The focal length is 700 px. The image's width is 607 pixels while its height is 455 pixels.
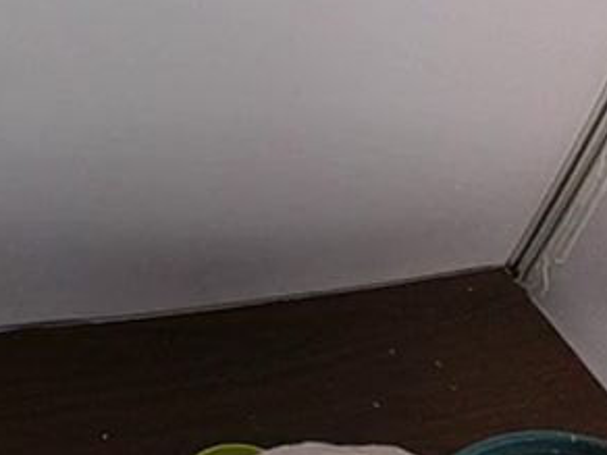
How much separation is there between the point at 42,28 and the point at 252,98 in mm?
201

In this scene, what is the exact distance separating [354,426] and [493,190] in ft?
1.196

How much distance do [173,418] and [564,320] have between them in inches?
24.13

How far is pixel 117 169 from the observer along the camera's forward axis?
59.7cm

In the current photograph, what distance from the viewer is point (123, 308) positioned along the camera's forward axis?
0.714m

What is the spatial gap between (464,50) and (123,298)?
0.434m

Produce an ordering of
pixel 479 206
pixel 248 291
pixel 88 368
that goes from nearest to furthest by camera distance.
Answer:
pixel 88 368
pixel 248 291
pixel 479 206

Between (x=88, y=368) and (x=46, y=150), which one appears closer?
(x=46, y=150)

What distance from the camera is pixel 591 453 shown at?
37.0cm

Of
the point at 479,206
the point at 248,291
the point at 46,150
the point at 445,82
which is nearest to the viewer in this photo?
the point at 46,150

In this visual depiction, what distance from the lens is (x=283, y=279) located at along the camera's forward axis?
797 mm

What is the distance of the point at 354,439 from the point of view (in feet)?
2.204

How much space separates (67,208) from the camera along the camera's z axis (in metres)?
0.600

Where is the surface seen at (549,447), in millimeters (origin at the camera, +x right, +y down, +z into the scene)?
(140, 126, 369)

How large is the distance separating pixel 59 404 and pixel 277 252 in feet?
0.941

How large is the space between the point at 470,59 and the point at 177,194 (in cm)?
33.2

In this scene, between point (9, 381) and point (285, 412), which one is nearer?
point (9, 381)

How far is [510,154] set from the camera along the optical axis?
33.12 inches

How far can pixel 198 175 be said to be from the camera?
0.642 m

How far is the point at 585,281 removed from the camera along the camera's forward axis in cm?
94.0

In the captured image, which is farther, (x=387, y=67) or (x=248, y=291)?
(x=248, y=291)

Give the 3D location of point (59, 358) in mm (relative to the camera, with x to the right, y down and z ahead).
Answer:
(-234, 129, 640)

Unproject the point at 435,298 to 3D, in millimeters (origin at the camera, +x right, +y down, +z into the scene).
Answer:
(169, 91, 884)
